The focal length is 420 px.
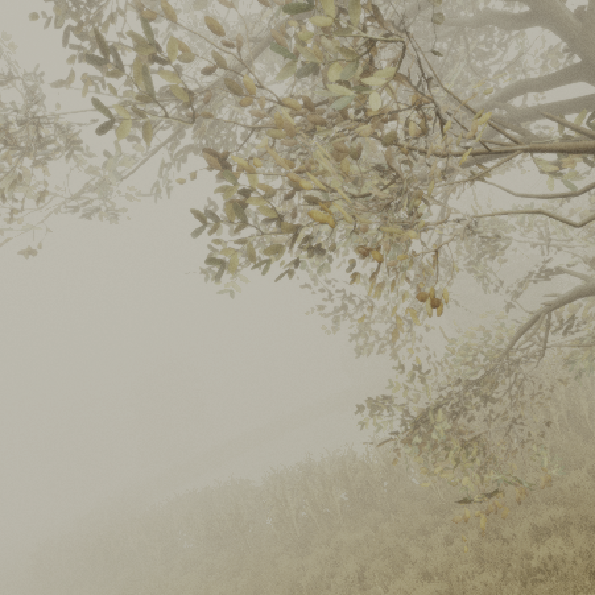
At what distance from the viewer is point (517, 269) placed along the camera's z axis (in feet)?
96.1

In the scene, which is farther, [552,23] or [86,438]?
[86,438]

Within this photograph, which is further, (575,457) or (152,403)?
(152,403)

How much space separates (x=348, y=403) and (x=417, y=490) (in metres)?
28.6

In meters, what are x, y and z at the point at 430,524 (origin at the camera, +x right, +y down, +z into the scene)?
(3.24, 5.44, 9.84)

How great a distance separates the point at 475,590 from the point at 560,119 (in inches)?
284

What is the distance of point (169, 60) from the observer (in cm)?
340

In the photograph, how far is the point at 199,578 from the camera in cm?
1290

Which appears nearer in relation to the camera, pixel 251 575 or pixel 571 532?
pixel 571 532

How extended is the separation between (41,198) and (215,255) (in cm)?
211

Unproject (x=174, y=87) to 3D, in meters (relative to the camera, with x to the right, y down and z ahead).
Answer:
(-0.95, -1.67, 3.48)

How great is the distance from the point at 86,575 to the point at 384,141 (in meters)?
22.7

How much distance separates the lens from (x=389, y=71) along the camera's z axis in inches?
115

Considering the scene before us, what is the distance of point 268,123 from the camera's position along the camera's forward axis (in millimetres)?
3847

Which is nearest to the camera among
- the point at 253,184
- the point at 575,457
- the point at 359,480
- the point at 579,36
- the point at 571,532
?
the point at 253,184

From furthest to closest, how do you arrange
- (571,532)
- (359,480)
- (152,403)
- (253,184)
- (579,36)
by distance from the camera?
(152,403)
(359,480)
(571,532)
(579,36)
(253,184)

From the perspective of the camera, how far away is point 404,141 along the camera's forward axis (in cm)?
374

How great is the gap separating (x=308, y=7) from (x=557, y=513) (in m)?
8.84
